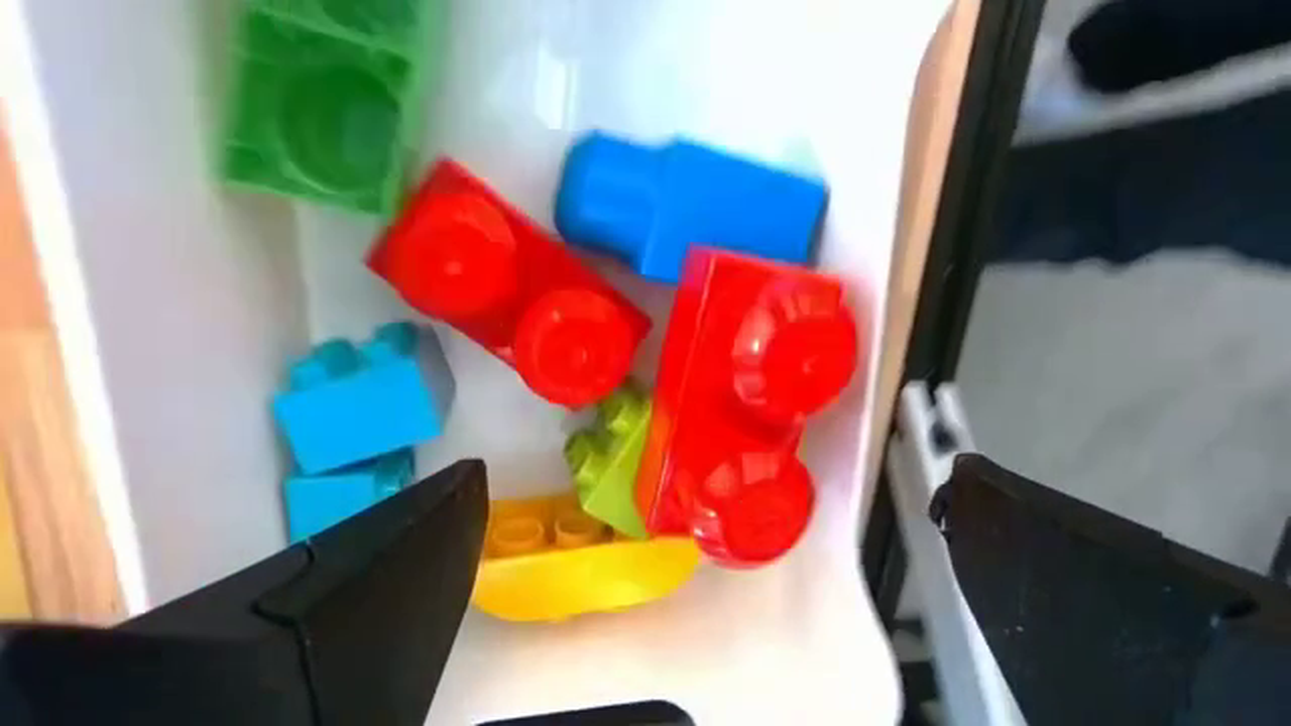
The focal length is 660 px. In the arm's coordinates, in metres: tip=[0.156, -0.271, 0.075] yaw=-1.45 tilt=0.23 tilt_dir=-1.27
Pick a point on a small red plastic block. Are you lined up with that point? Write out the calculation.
Small red plastic block: at (473, 263)
Spot straight below the gripper: (671, 423)
Offset right in the picture ~ -0.037 m
Offset up in the picture ~ 0.032 m
Picture right, in the arm's axes = (cos(yaw), sin(yaw)) = (cos(-1.45), sin(-1.45)) = (0.121, -0.993)
Picture up, in the arm's axes = (-sin(yaw), cos(yaw)) = (0.993, 0.121)
Move = offset right * picture right + offset up * picture up = -0.037 * (0.121, -0.993) + 0.032 * (0.993, 0.121) = (0.027, 0.041) m
New position = tip + move = (0.156, -0.271) + (0.027, 0.041) = (0.183, -0.230) m
Length of the move = sqrt(0.027**2 + 0.041**2) = 0.049 m
Lined up (within 0.02 m)? 0.049 >= 0.02, so no
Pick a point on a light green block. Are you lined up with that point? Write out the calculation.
Light green block: at (602, 450)
Spot straight below the gripper: (671, 423)
Offset right in the picture ~ -0.010 m
Offset up in the picture ~ -0.018 m
Picture right, in the arm's axes = (cos(yaw), sin(yaw)) = (cos(-1.45), sin(-1.45)) = (0.121, -0.993)
Picture up, in the arm's axes = (-sin(yaw), cos(yaw)) = (0.993, 0.121)
Move = offset right * picture right + offset up * picture up = -0.010 * (0.121, -0.993) + (-0.018) * (0.993, 0.121) = (-0.019, 0.008) m
New position = tip + move = (0.156, -0.271) + (-0.019, 0.008) = (0.137, -0.263) m
Length of the move = sqrt((-0.019)**2 + 0.008**2) = 0.021 m
Lined up (within 0.02 m)? 0.021 >= 0.02, so no
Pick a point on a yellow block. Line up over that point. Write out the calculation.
Yellow block: at (561, 567)
Spot straight below the gripper: (671, 423)
Offset right in the picture ~ -0.023 m
Offset up in the picture ~ -0.045 m
Picture right, in the arm's axes = (cos(yaw), sin(yaw)) = (cos(-1.45), sin(-1.45)) = (0.121, -0.993)
Picture up, in the arm's axes = (-sin(yaw), cos(yaw)) = (0.993, 0.121)
Move = offset right * picture right + offset up * picture up = -0.023 * (0.121, -0.993) + (-0.045) * (0.993, 0.121) = (-0.047, 0.017) m
New position = tip + move = (0.156, -0.271) + (-0.047, 0.017) = (0.109, -0.254) m
Length of the move = sqrt((-0.047)**2 + 0.017**2) = 0.050 m
Lined up before moving (within 0.02 m)? 0.050 >= 0.02, so no
